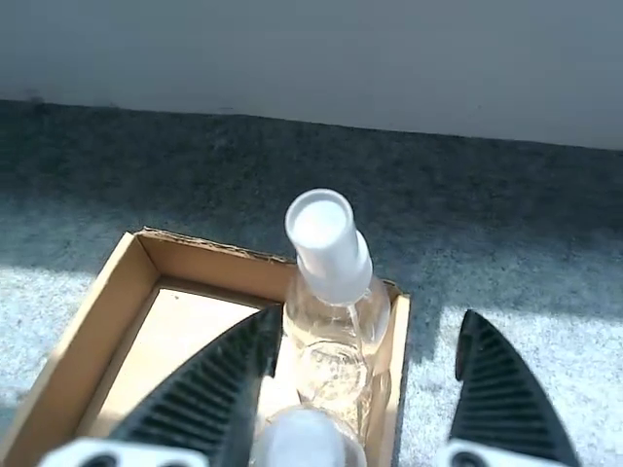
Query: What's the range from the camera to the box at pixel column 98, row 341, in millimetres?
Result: roughly 222 mm
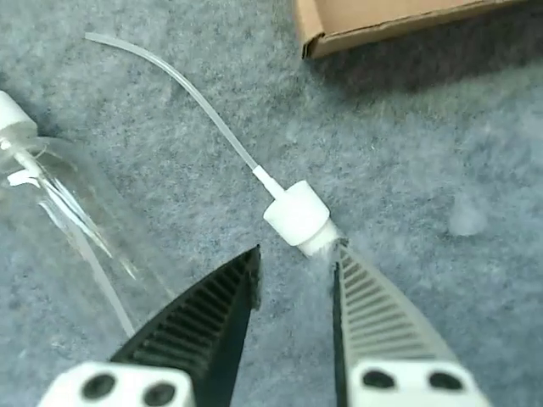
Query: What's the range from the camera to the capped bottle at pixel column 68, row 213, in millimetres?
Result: roughly 176 mm
